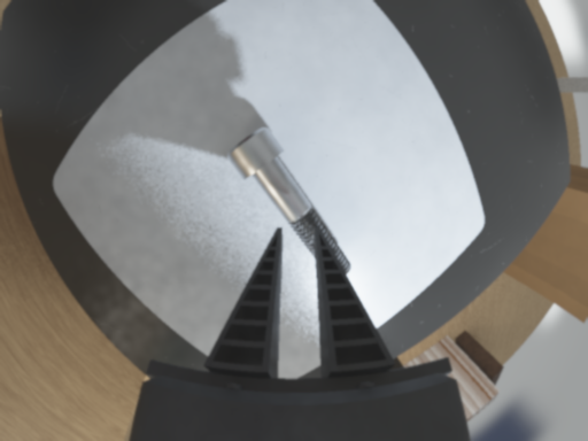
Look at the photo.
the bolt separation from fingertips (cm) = 3.2
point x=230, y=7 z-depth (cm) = 11.6
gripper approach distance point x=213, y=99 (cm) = 6.7
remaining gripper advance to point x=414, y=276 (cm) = 3.7
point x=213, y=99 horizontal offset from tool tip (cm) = left by 5.8
